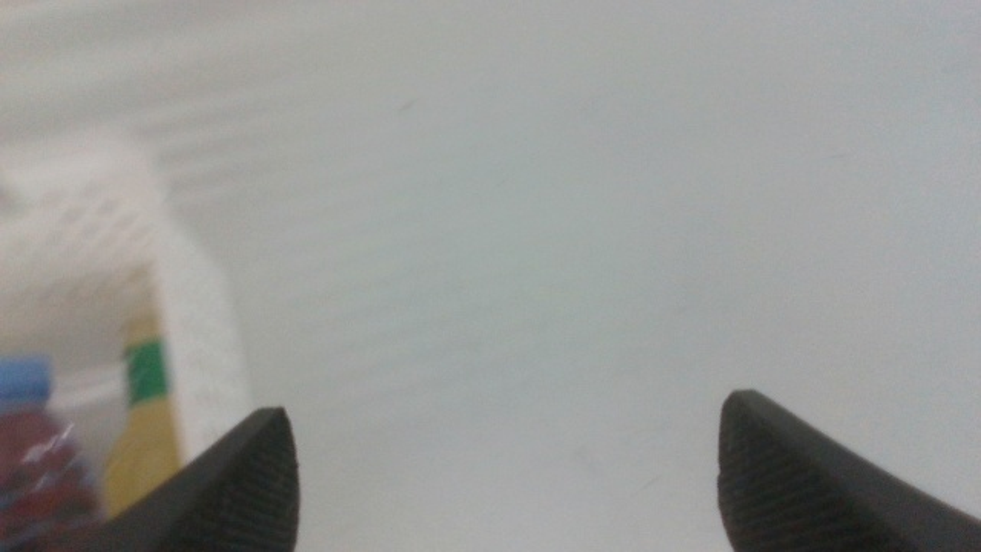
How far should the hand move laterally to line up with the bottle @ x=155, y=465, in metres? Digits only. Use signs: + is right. -0.152
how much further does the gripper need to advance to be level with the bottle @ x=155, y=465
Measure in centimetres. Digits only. 15.8
